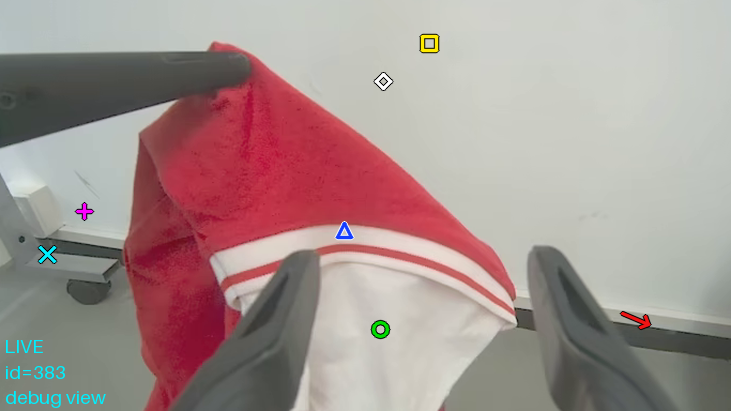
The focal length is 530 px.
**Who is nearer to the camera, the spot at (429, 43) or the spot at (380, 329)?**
Comparing how far the spot at (429, 43) and the spot at (380, 329) are from the camera, the nearer is the spot at (380, 329).

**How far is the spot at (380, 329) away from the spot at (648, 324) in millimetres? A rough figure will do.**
In the real scene, the spot at (380, 329) and the spot at (648, 324) are separated by 634 mm, point to point.

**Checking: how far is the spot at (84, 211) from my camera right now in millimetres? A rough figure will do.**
Along the camera's viewing axis, the spot at (84, 211) is 1051 mm out.

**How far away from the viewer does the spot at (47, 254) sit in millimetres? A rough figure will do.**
The image puts the spot at (47, 254) at a depth of 1018 mm.

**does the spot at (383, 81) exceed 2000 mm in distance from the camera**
no

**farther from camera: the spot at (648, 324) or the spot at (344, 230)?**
Between the spot at (648, 324) and the spot at (344, 230), the more distant from the lens is the spot at (648, 324).

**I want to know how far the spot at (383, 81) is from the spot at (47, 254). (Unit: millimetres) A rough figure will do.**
The estimated distance from the spot at (47, 254) to the spot at (383, 81) is 725 mm.

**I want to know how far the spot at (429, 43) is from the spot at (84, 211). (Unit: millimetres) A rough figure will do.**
The straight-line distance between the spot at (429, 43) and the spot at (84, 211) is 753 mm.

